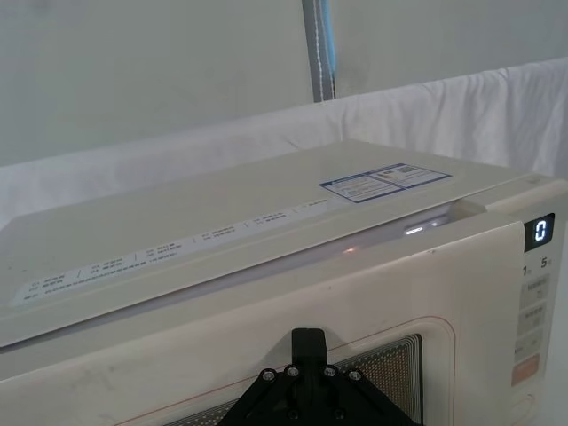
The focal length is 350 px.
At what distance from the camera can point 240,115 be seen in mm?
751

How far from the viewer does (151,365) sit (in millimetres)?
164

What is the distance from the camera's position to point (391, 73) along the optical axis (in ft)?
2.78

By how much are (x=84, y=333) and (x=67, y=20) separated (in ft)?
2.12

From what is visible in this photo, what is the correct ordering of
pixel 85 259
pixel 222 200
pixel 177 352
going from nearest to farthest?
pixel 177 352, pixel 85 259, pixel 222 200

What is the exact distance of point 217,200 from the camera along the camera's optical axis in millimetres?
329

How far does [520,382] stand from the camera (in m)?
0.30

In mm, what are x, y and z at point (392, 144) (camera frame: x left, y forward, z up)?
(-181, 601, 119)

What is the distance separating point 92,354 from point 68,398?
0.02 metres

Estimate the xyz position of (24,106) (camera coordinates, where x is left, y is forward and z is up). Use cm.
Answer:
(46.2, 61.3, 18.9)

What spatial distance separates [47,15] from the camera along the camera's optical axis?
59.0 centimetres

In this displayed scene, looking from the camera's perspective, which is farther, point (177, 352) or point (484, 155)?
point (484, 155)

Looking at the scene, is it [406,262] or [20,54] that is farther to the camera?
[20,54]

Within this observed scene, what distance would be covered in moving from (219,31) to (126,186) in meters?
0.40

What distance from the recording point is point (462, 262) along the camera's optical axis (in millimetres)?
195

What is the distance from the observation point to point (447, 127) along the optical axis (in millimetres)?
638

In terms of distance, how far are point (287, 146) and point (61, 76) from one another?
436 mm

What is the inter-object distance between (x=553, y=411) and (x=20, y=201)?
63.9cm

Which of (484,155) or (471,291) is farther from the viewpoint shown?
(484,155)

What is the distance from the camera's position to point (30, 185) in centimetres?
43.4

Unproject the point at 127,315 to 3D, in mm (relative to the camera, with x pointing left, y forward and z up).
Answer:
(81, 178, -52)

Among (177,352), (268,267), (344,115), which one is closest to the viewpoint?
(177,352)
